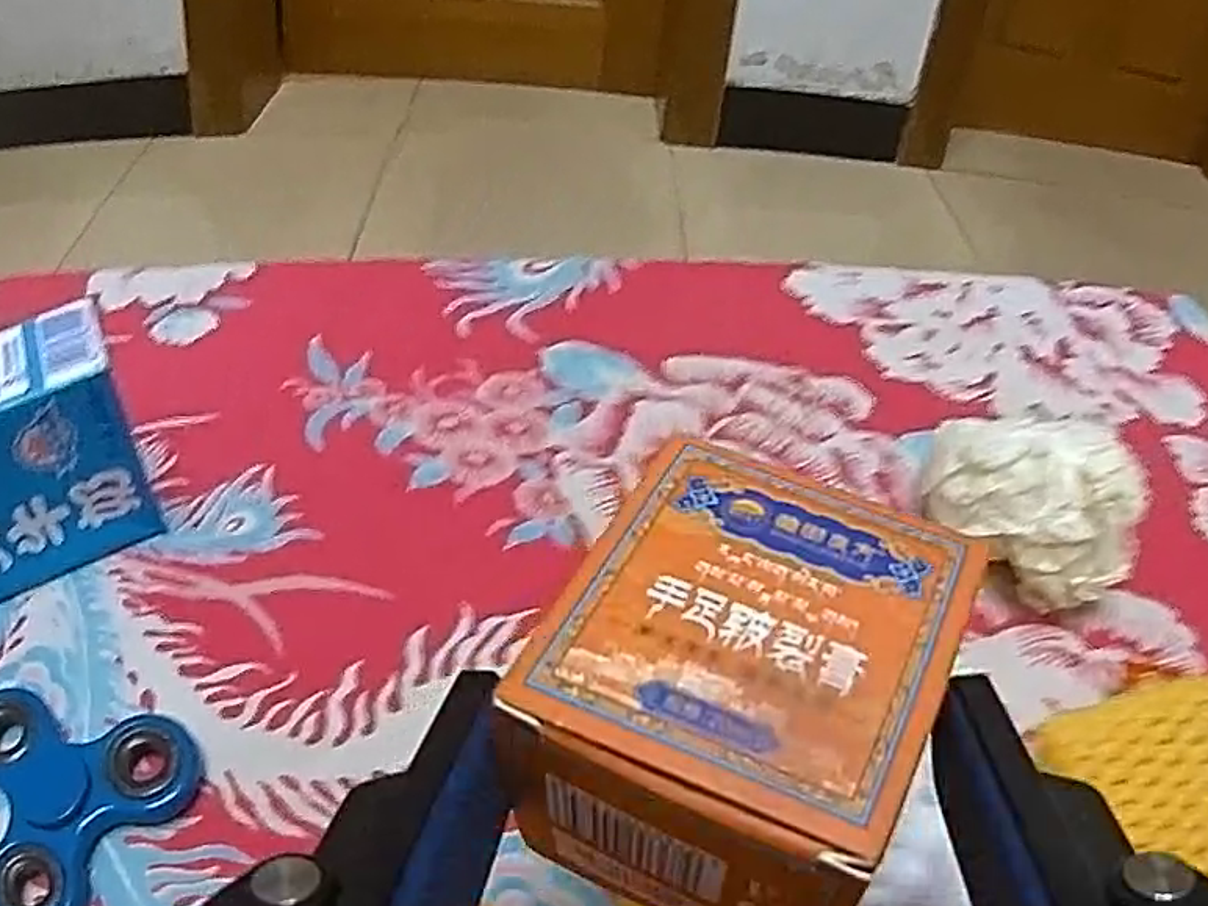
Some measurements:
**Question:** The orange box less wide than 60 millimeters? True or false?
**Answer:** true

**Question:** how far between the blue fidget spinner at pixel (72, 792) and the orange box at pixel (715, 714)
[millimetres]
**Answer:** 183

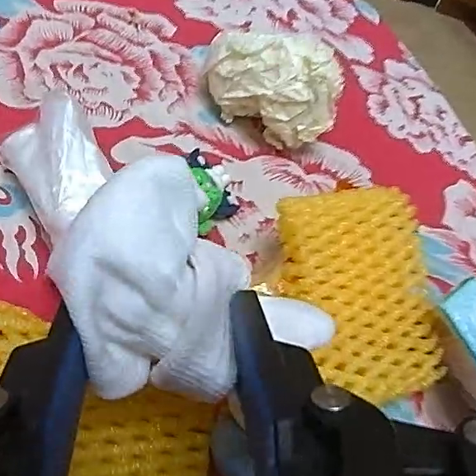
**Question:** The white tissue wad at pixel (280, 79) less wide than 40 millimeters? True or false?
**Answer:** false

